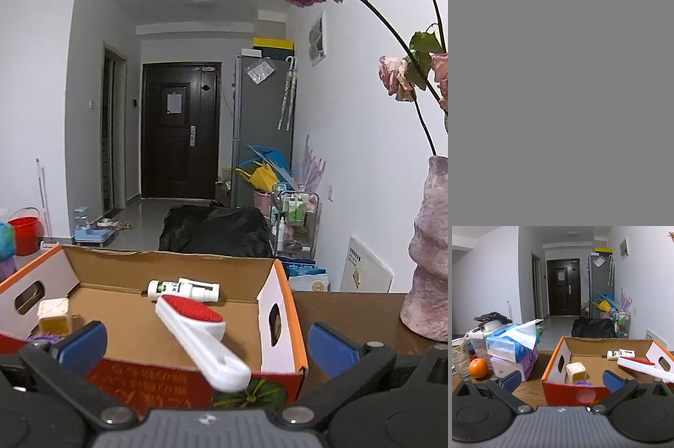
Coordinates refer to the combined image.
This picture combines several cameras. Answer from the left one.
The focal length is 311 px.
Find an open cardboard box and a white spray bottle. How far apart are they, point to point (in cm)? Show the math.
Open cardboard box: at (285, 292), depth ≈ 32.8 cm
White spray bottle: at (183, 287), depth ≈ 42.5 cm
Difference in the image plane ≈ 11.8 cm
Depth difference = 42.5 − 32.8 = 9.7 cm
Total distance = √(difference in the image plane² + depth difference²) = √(11.8² + 9.7²) = 15.3 cm
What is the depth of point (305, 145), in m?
2.24
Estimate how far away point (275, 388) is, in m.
0.21
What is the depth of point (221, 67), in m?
3.95
